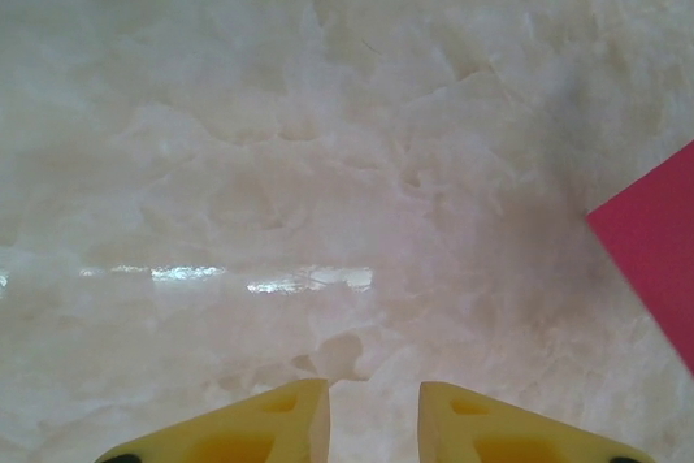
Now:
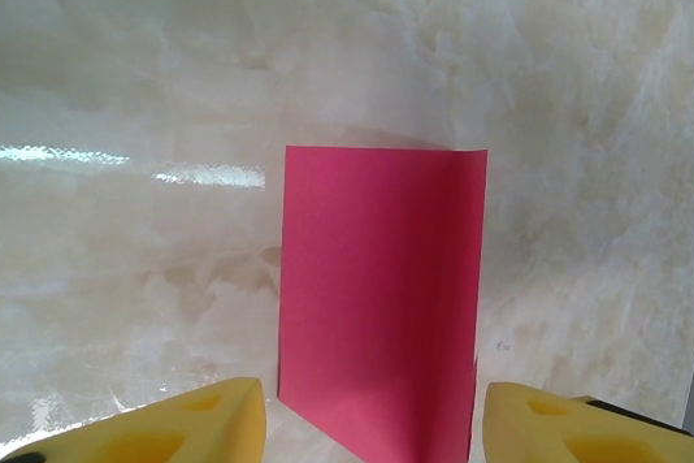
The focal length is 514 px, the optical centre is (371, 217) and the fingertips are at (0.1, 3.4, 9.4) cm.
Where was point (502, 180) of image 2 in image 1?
[502, 277]
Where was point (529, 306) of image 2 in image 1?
[556, 389]
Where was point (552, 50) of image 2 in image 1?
[534, 162]
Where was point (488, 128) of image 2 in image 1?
[479, 236]
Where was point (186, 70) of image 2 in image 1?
[225, 238]
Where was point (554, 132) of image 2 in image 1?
[550, 227]
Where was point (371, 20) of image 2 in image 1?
[360, 176]
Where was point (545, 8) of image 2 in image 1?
[519, 131]
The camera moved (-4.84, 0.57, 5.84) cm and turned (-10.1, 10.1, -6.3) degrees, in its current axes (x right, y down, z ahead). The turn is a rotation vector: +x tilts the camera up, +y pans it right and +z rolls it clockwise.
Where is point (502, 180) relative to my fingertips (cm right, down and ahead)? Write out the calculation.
Same point in image 1: (502, 277)
Lens distortion: small
Corrected for the turn = (502, 277) rotated by (10.1, -10.1, 6.3) degrees = (406, 194)
Parallax in x = 406 − 502 = -96 px
Pixels from centre = 406 − 371 = 35 px
Depth = (focal length × move right − pixels from centre × move ahead) / parallax = (514 × (-4.84) − 35 × 5.84) / (-96) = (-2487.76 − 204.4) / (-96) = -2692.16 / (-96) = 28.0 cm
Right of the camera = (x − centre x) × depth / focal length = (502 − 371) × 28.0 / 514 = 7.1 cm
Down from the camera = (y − centre y) × depth / focal length = (180 − 217) × 28.0 / 514 = -2.0 cm
Offset = (right, down, depth) − fingertips = (7.1, -2.0, 28.0) − (0.1, 3.4, 9.4) = (7.0, -5.4, 18.6) cm
Between the fingers? no
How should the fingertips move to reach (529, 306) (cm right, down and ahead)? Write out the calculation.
Same point in image 1: (556, 389)
Lens distortion: small
Corrected for the turn = (556, 389) rotated by (10.1, -10.1, 6.3) degrees = (440, 301)
Parallax in x = 440 − 529 = -89 px
Pixels from centre = 440 − 371 = 69 px
Depth = (focal length × move right − pixels from centre × move ahead) / parallax = (514 × (-4.84) − 69 × 5.84) / (-89) = (-2487.76 − 402.96) / (-89) = -2890.72 / (-89) = 32.5 cm
Right of the camera = (x − centre x) × depth / focal length = (529 − 371) × 32.5 / 514 = 10.0 cm
Down from the camera = (y − centre y) × depth / focal length = (306 − 217) × 32.5 / 514 = 5.6 cm
Offset = (right, down, depth) − fingertips = (10.0, 5.6, 32.5) − (0.1, 3.4, 9.4) = (9.9, 2.2, 23.1) cm
Between the fingers? no
